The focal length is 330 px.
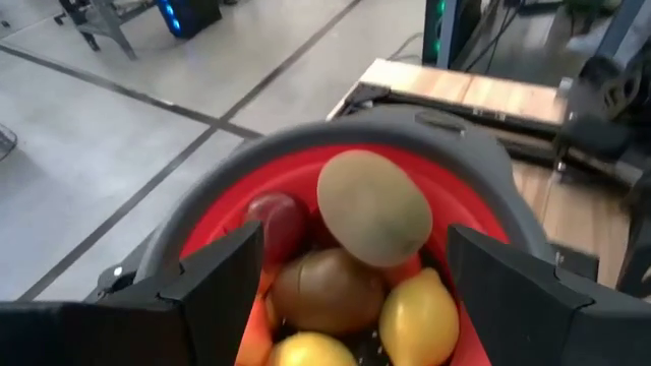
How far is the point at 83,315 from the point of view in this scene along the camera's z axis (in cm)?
3.7

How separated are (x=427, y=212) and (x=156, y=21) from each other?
4.061 m

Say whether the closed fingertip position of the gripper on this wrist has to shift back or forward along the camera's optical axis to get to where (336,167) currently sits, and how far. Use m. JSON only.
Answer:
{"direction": "forward", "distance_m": 0.071}

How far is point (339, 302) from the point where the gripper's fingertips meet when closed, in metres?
0.078

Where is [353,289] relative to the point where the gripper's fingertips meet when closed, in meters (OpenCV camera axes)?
(0.003, 0.036, 0.066)

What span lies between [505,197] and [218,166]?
6.60 inches

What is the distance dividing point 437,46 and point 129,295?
2.185m

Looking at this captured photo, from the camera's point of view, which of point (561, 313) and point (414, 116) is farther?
point (414, 116)

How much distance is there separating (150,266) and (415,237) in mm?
139

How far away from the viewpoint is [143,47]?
3.014 meters

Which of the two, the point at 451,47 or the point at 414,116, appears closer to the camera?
the point at 414,116

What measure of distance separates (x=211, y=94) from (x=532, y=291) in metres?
2.535

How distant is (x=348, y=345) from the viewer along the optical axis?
0.182 m

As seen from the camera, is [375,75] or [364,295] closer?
[364,295]

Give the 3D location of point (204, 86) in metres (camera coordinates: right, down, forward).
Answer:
(-0.908, -0.733, 2.421)

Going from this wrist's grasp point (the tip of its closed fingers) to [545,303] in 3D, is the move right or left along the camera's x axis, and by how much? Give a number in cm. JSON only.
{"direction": "right", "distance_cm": 3.3}

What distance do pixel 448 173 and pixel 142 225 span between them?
1761 millimetres

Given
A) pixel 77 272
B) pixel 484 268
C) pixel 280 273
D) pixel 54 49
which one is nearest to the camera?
pixel 484 268

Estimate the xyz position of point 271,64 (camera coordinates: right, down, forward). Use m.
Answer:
(-0.432, -0.924, 2.495)

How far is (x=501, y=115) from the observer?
19.45 inches

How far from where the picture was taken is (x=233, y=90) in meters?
2.324

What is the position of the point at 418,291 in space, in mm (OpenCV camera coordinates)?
(50, 58, 182)

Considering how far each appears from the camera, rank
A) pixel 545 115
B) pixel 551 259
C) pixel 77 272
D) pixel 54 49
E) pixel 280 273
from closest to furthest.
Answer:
pixel 551 259 → pixel 280 273 → pixel 545 115 → pixel 77 272 → pixel 54 49

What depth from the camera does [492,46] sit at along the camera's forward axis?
201.0 cm

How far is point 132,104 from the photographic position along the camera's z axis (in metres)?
2.401

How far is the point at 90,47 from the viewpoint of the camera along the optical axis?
318.8 cm

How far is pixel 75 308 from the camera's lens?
1.41 inches
